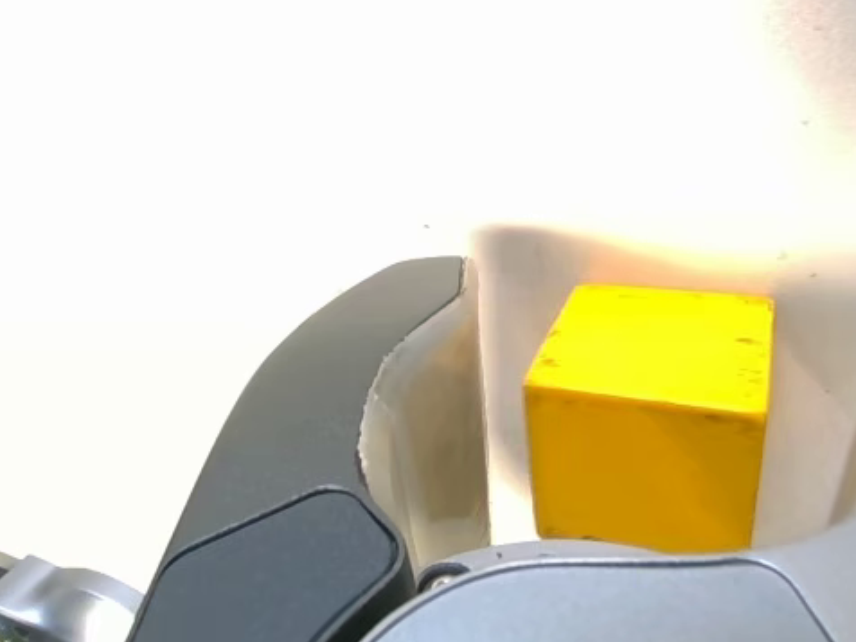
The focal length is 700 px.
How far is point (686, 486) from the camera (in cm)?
11.5
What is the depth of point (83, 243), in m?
0.21
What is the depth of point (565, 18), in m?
0.13
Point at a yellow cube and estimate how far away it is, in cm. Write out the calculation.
Location: (648, 382)
Endpoints: (525, 409), (765, 427)
Size in pixels = √((765 - 525)² + (427 - 409)²) = 241 px
Physical size ≈ 3.8 cm
Depth = focal length · physical size / size in pixels = 700 · 3.8 / 241 = 11.0 cm
